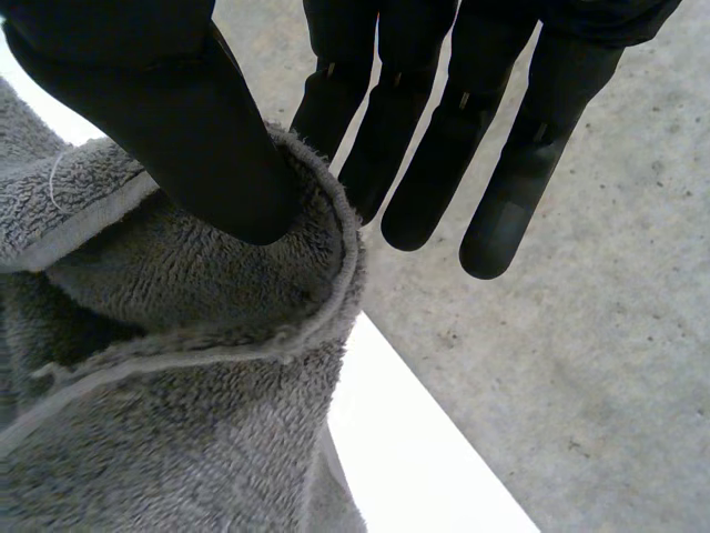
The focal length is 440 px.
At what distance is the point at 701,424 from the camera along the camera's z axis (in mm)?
514

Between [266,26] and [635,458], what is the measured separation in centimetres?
79.2

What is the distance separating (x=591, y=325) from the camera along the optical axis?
547 mm

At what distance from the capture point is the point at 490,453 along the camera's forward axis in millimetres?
587

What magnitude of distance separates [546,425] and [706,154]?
0.380 meters

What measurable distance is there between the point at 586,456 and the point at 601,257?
25.6 cm

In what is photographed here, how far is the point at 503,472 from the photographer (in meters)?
0.584

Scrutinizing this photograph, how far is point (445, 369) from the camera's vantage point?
602 millimetres

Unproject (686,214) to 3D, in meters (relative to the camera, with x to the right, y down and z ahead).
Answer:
(0.398, -0.057, 0.514)

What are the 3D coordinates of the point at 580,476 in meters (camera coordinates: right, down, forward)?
(0.295, 0.275, 0.557)

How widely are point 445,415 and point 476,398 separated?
0.159ft

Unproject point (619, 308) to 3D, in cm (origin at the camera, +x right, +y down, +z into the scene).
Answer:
(33.2, 5.6, 53.7)

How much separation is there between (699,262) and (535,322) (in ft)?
0.645

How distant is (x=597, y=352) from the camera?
1.791 ft

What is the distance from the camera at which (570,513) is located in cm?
56.3

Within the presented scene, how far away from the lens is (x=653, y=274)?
1.723 feet

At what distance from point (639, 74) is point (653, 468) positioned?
1.578ft

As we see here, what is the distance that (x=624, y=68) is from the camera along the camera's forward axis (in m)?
0.532
